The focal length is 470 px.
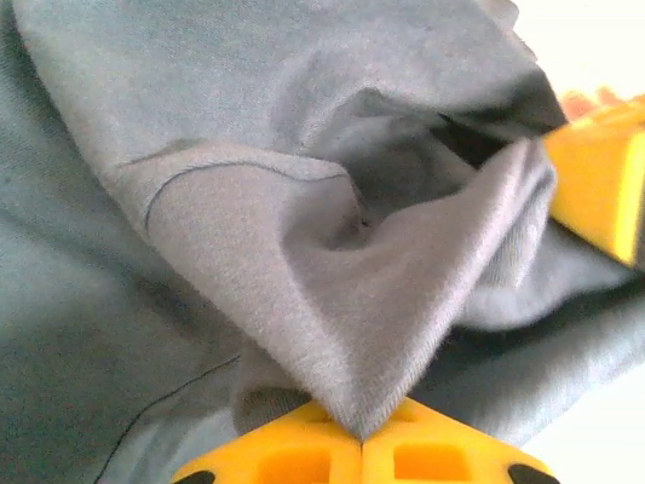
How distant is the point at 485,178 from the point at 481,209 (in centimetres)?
1.7

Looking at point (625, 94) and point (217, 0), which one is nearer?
point (217, 0)

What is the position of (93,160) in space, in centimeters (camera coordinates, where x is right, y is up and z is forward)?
(-6.0, 2.2, 12.7)

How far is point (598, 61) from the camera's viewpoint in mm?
362

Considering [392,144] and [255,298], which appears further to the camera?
[392,144]

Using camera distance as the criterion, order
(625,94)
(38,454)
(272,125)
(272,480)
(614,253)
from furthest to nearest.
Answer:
1. (625,94)
2. (272,125)
3. (38,454)
4. (614,253)
5. (272,480)

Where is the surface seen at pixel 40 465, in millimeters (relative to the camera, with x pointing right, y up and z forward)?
(-84, -67, 145)

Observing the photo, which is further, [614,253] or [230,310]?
[614,253]

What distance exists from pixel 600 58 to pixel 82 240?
0.40 meters

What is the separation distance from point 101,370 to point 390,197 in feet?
0.41

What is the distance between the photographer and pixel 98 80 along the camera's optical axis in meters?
0.14

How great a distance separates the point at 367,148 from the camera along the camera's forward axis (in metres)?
0.19

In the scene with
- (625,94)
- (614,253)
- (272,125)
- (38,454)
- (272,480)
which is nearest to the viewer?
(272,480)

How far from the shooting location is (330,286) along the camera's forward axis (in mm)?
96

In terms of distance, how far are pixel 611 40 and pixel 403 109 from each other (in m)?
0.32

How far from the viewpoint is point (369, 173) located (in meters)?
0.19

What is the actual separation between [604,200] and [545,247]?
0.068 ft

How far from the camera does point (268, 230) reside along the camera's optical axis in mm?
103

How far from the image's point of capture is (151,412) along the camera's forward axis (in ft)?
0.53

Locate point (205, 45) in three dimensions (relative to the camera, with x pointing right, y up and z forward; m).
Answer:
(-0.039, 0.066, 0.160)

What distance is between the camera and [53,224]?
0.516 ft

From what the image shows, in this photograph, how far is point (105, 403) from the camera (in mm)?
156

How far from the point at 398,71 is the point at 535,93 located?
0.178 ft
